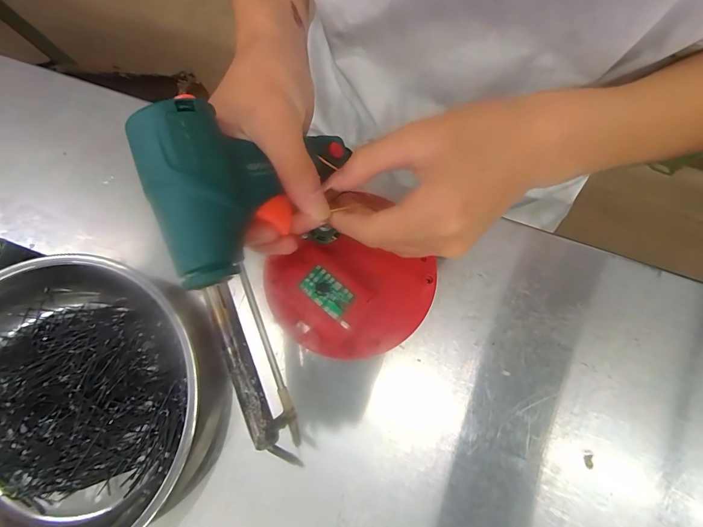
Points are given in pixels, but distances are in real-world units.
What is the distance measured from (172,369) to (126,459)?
64 millimetres

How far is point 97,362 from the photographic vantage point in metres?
0.26

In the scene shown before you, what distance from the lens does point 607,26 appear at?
0.23 meters

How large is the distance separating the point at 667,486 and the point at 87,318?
1.328 ft

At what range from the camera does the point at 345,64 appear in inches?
12.77

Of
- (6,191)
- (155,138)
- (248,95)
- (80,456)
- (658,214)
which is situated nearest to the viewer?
(155,138)

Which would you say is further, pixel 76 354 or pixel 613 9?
pixel 76 354

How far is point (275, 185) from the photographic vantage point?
0.23 meters

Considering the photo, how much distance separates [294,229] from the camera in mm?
236

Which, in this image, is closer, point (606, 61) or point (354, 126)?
point (606, 61)

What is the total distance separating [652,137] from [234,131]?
0.849ft

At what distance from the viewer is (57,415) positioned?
0.818 ft

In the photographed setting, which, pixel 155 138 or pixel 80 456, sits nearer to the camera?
pixel 155 138

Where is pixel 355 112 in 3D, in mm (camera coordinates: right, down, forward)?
(4, -153, 385)

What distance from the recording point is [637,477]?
243mm

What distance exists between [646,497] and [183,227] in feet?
1.05

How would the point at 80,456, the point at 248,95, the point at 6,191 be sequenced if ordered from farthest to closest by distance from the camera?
the point at 6,191
the point at 80,456
the point at 248,95

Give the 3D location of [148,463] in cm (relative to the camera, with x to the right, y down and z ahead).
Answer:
(-13.3, 13.2, 25.0)

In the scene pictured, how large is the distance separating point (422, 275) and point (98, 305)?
238 millimetres

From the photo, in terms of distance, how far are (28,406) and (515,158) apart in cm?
33.7

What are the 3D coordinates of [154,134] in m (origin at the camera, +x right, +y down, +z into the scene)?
(-0.092, -0.060, 0.178)

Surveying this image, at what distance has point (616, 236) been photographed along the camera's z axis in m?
1.03

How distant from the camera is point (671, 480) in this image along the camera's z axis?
0.24m
